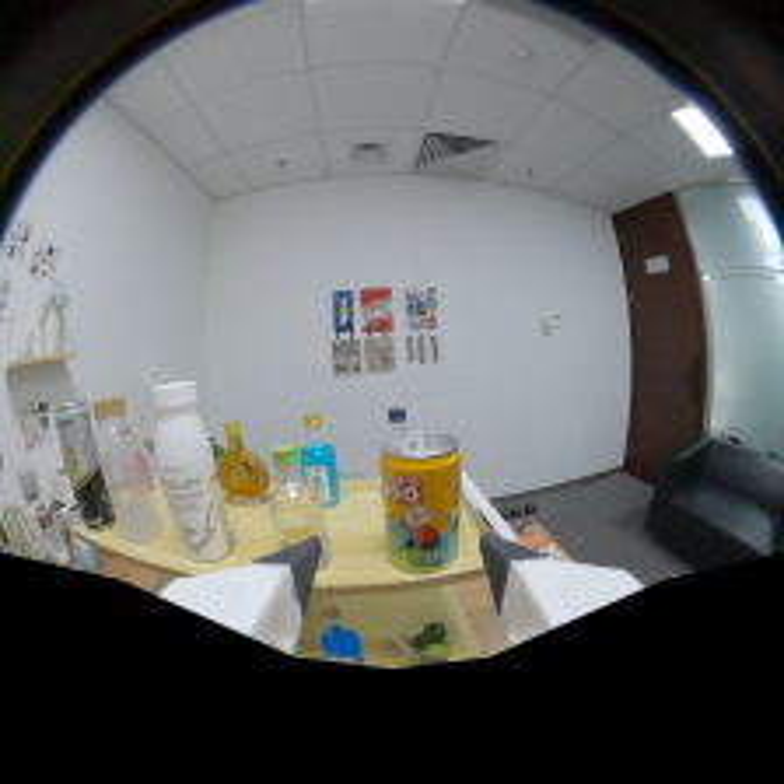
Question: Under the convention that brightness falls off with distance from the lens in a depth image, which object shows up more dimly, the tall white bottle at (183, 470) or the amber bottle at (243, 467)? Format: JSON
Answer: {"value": "the amber bottle"}

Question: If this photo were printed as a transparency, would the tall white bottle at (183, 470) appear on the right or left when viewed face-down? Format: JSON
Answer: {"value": "right"}

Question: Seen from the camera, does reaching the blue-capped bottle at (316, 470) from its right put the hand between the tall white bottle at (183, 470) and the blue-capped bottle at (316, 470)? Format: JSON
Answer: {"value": "no"}

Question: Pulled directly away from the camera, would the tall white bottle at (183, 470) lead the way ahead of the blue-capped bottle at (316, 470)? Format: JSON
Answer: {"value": "no"}

